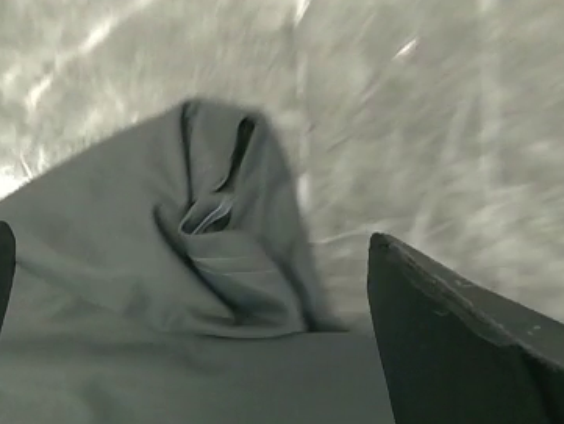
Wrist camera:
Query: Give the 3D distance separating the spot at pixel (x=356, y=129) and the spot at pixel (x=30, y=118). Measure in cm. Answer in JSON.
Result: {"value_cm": 16.3}
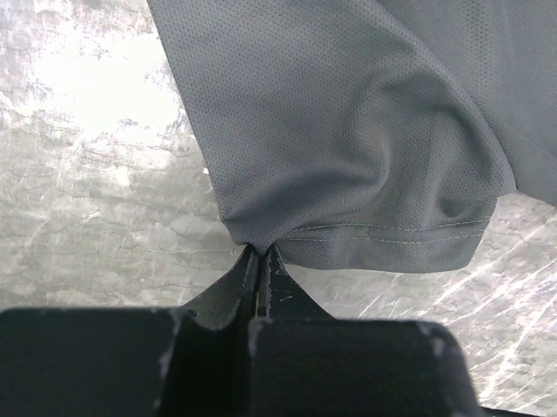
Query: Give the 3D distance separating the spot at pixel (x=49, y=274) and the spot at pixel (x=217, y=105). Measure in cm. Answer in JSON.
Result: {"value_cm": 11.4}
